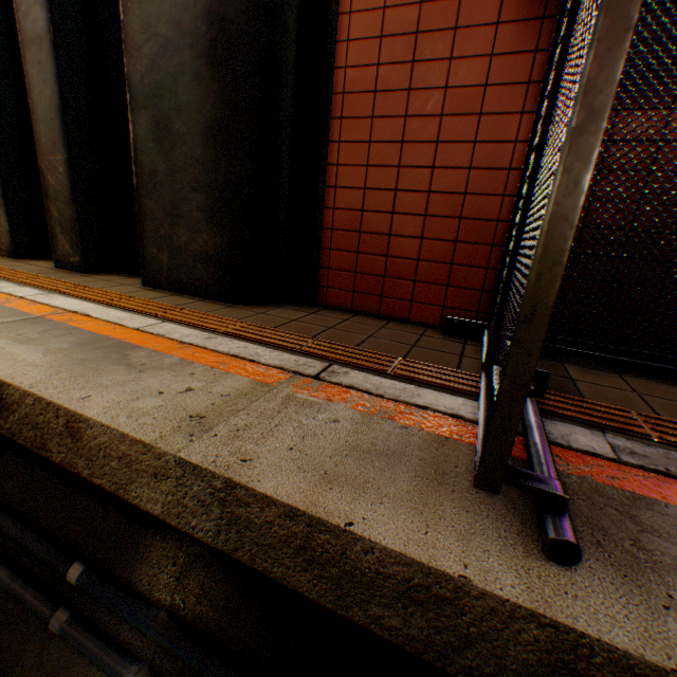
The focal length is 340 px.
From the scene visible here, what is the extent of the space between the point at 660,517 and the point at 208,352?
2.14 metres

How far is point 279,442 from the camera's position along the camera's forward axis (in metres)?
1.29

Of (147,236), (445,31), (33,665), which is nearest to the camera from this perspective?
(33,665)

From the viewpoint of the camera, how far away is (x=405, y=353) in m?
2.37

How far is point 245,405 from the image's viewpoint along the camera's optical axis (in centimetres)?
152

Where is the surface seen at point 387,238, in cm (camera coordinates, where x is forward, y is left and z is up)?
(309, -45, 91)

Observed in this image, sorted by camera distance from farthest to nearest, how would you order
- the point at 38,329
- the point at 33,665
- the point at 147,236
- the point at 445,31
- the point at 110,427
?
the point at 147,236, the point at 445,31, the point at 38,329, the point at 33,665, the point at 110,427

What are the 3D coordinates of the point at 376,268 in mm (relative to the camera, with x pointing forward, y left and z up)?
(3205, -356, 666)

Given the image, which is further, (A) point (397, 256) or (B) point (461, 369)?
(A) point (397, 256)

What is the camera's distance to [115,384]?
5.23 feet

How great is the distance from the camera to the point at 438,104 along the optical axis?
8.80 ft

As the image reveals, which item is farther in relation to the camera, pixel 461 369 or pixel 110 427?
pixel 461 369

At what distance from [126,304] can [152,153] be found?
58.5 inches

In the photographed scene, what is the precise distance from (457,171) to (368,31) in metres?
1.35

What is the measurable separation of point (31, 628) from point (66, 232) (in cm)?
400

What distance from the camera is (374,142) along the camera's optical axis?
2938 millimetres

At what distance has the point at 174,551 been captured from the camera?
4.46 ft

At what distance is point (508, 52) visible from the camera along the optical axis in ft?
7.99

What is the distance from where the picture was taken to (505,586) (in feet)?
2.71

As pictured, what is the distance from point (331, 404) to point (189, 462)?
26.2 inches

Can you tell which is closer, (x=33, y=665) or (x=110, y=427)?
(x=110, y=427)

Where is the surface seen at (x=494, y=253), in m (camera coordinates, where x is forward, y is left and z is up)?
(2.78, -1.28, 0.70)

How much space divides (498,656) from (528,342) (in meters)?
0.79
